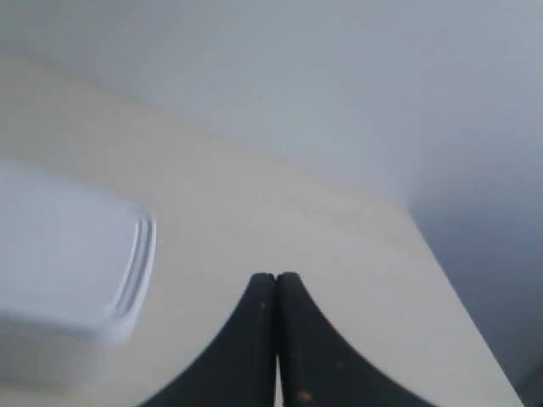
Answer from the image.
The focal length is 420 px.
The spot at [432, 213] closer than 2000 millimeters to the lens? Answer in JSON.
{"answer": true}
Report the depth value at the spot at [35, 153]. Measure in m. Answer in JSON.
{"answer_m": 0.462}
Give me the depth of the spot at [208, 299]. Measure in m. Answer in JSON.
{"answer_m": 0.399}
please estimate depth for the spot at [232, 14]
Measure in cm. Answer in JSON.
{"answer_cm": 59.9}
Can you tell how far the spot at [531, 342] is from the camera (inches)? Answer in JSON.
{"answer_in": 40.7}
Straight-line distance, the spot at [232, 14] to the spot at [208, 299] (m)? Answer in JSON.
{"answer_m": 0.406}
